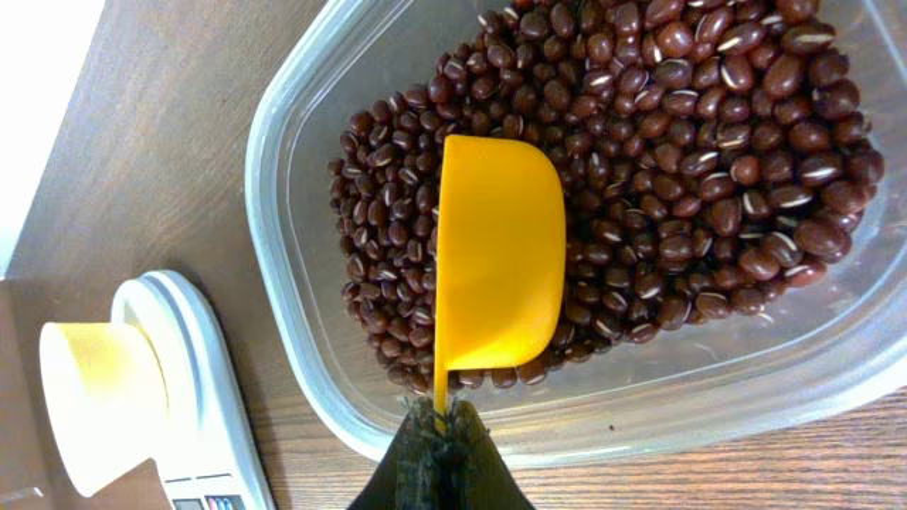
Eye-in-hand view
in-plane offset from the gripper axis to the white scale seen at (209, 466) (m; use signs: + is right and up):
-0.172, -0.201
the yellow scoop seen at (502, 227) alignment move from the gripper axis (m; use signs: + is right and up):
+0.012, +0.034
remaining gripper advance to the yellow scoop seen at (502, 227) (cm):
2.4
